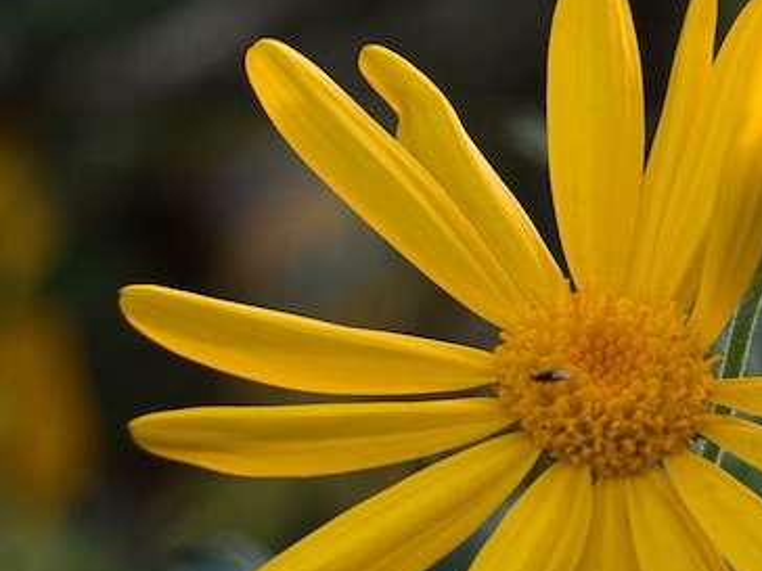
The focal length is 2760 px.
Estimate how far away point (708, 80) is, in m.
0.179
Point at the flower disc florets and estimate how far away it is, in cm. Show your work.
Position in the image: (603, 381)
Edge pixels: (497, 352), (706, 408)
Apparent size = √((706 − 497)² + (408 − 352)²) = 216 px
Actual size ≈ 1.4 cm
Depth = focal length × actual size / apparent size = 2760 × 1.4 / 216 = 17.9 cm
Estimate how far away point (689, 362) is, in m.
0.183
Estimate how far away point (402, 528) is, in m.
0.174
